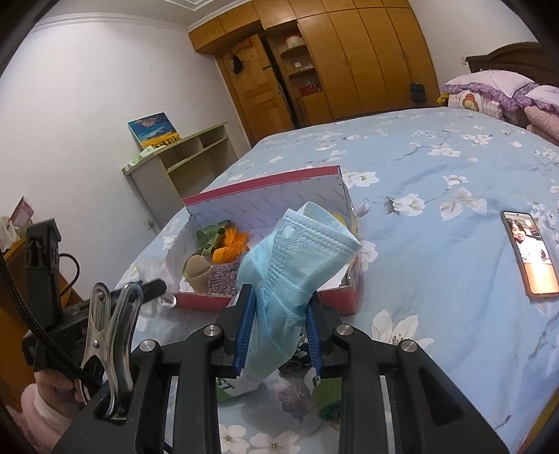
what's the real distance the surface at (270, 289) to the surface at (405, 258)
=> I get 18.9 centimeters.
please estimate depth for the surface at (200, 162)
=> The depth is 208.6 centimeters.
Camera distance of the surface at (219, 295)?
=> I'd say 21.4 centimeters.
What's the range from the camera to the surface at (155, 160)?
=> Approximately 121.3 centimeters.
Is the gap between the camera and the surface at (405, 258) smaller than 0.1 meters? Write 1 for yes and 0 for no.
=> 0
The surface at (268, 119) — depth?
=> Estimated at 301.2 centimeters.
